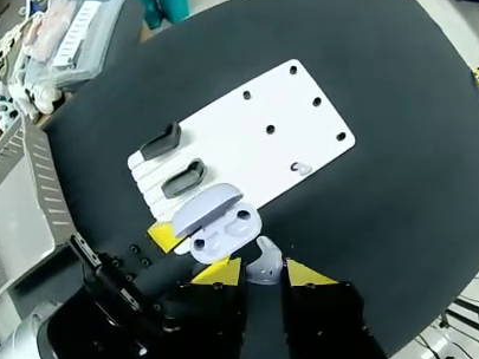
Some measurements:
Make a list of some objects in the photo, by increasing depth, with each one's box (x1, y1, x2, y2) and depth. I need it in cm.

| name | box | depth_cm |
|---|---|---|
| dark gray plastic part | [161, 159, 207, 198] | 29.7 |
| dark gray plastic part | [140, 123, 181, 161] | 30.6 |
| white plastic board | [129, 60, 356, 222] | 33.8 |

